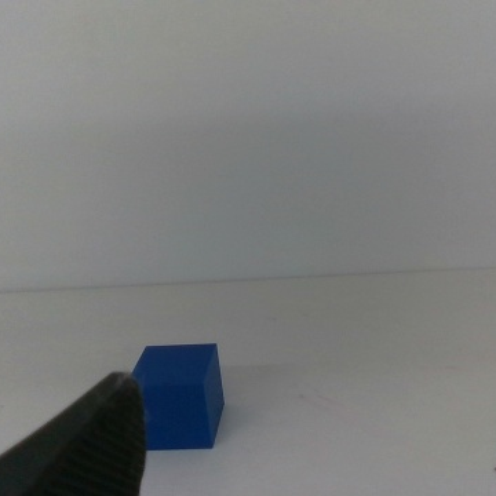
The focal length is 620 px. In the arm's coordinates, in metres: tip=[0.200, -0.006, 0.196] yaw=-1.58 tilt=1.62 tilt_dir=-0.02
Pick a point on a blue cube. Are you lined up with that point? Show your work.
Blue cube: at (179, 394)
Where the gripper would land if lowered vertically: below the image
Offset right in the image ≈ -0.087 m
Offset up in the image ≈ 0.243 m
Image right, in the arm's axes = (cos(yaw), sin(yaw)) = (cos(-1.58), sin(-1.58)) = (-0.009, -1.000)
Image up, in the arm's axes = (-sin(yaw), cos(yaw)) = (1.000, -0.009)
Move = offset right × image right + offset up × image up = -0.087 × (-0.009, -1.000) + 0.243 × (1.000, -0.009) = (0.244, 0.085) m
New position = tip + move = (0.200, -0.006) + (0.244, 0.085) = (0.444, 0.079) m
Length of the move = √(0.244² + 0.085²) = 0.258 m
Lined up (within 0.02 m)? 0.258 ≥ 0.02, so no
